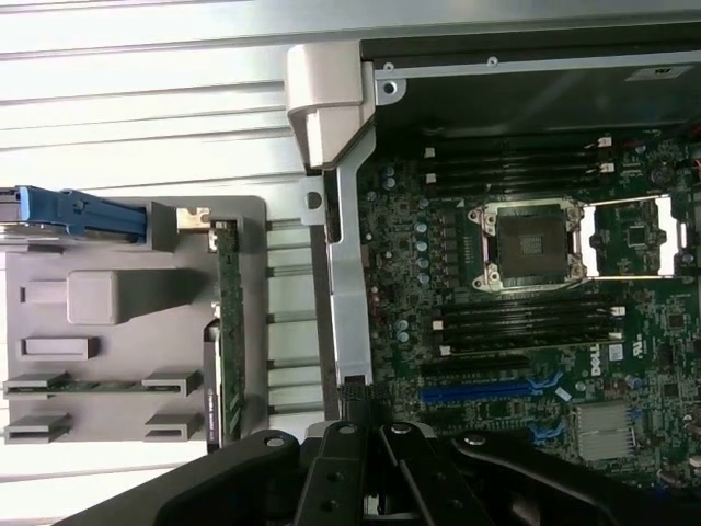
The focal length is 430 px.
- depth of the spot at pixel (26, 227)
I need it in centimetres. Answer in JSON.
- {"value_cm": 22}
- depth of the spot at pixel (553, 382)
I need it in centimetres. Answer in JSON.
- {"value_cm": 34}
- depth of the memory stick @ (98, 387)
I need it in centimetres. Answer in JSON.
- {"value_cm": 35}
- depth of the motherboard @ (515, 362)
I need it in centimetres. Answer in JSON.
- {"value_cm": 35}
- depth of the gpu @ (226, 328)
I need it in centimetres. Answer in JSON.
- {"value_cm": 29}
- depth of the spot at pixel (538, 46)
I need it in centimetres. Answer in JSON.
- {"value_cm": 20}
